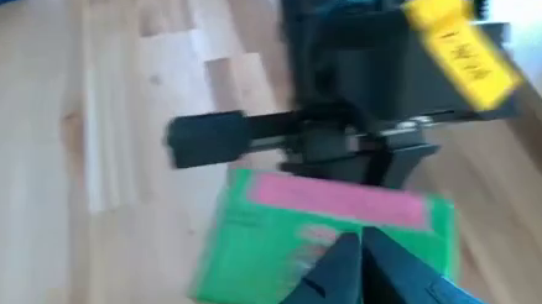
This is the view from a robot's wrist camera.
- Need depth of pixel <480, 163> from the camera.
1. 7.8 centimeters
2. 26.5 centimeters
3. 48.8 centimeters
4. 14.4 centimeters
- 2. 26.5 centimeters
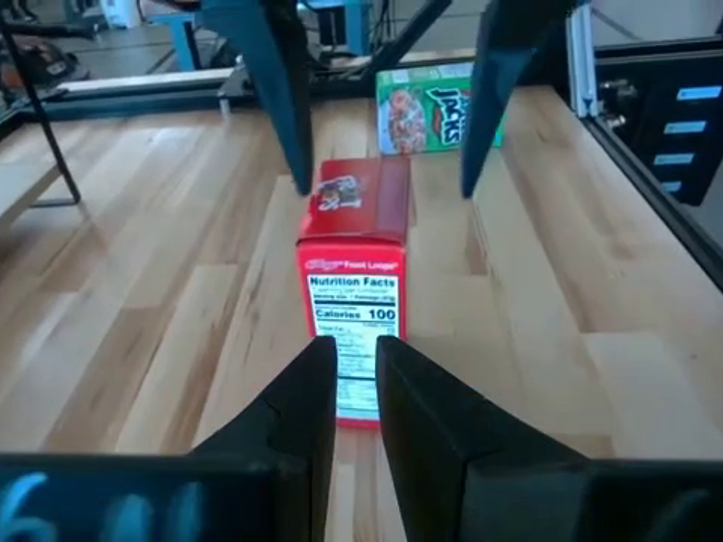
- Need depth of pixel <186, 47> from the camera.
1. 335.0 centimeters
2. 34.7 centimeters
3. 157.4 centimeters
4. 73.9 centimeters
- 3. 157.4 centimeters
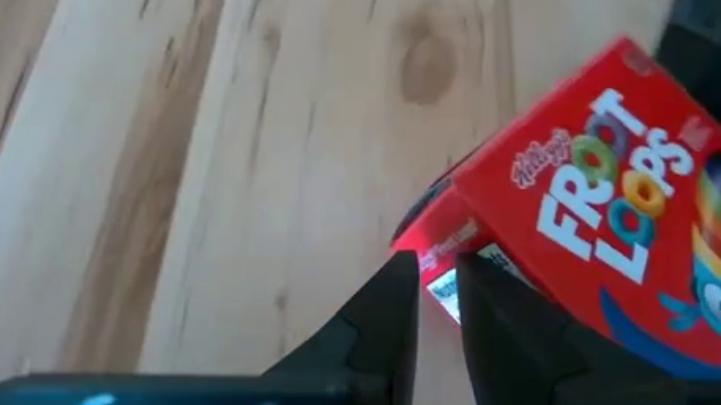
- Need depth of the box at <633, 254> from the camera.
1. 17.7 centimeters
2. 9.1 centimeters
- 2. 9.1 centimeters
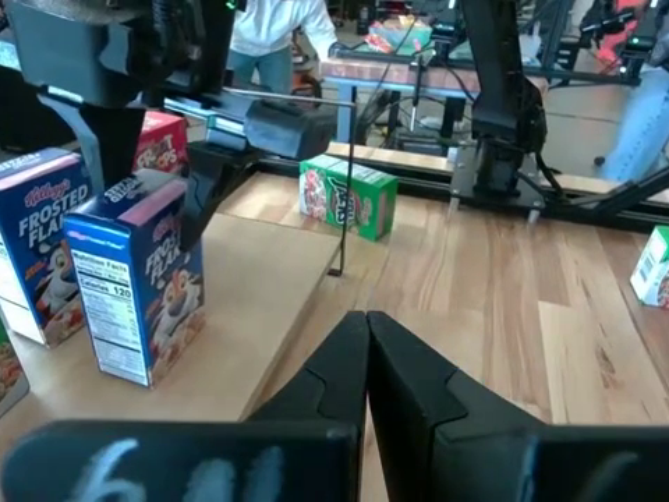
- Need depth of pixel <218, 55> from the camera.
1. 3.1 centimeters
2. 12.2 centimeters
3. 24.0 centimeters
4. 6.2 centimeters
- 3. 24.0 centimeters
